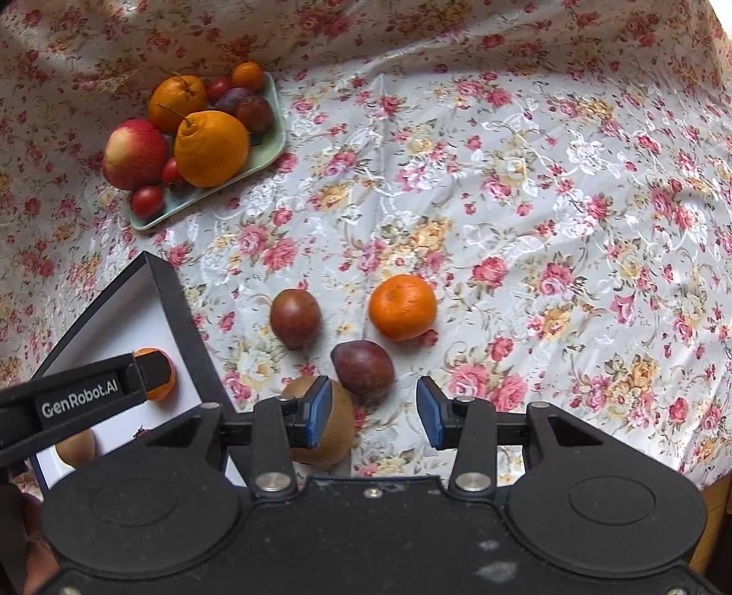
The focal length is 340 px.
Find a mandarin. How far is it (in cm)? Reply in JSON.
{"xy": [402, 306], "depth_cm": 20.3}
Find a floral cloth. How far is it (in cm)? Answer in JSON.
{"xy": [535, 158], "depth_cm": 24.5}
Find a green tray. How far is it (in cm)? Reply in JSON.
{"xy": [268, 147], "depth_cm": 28.1}
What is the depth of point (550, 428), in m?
0.07
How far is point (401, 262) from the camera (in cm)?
24.1
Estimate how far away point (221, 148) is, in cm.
23.5
